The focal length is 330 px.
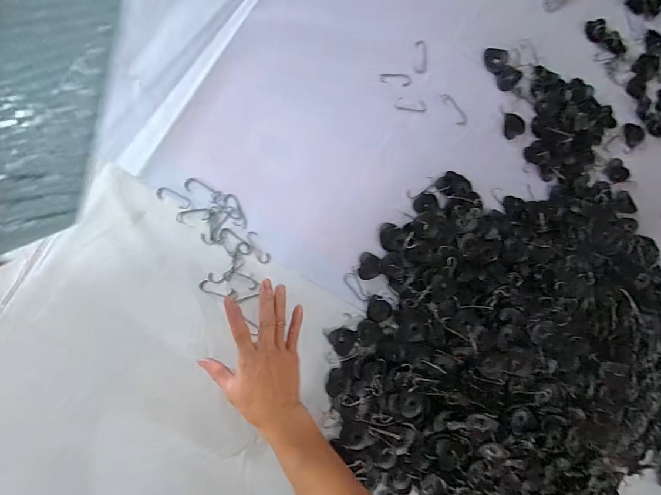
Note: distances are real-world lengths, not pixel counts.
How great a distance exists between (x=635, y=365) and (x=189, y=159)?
64.6 centimetres

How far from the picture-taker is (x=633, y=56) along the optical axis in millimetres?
515

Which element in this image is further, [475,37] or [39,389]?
[475,37]

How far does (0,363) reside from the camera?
0.39m

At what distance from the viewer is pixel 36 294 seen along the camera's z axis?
39.3 centimetres

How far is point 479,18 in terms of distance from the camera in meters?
0.48

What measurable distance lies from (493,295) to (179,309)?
1.325ft

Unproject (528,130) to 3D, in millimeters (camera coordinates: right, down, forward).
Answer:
(288, -170, 487)

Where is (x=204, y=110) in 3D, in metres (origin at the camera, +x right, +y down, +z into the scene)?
(-0.160, -0.174, 0.426)

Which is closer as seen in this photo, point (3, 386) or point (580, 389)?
point (3, 386)

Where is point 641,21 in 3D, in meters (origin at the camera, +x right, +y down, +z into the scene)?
(0.487, -0.353, 0.524)

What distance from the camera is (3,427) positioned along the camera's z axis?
0.39 meters

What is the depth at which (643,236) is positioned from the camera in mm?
512

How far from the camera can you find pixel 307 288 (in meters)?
0.44

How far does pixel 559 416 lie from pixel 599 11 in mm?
593

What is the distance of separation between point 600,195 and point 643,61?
234 mm

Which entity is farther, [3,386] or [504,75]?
[504,75]

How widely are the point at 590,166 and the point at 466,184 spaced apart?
20.4 centimetres

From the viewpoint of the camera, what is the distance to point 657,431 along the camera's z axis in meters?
0.47

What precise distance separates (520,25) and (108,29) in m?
0.56

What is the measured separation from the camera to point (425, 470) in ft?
1.46
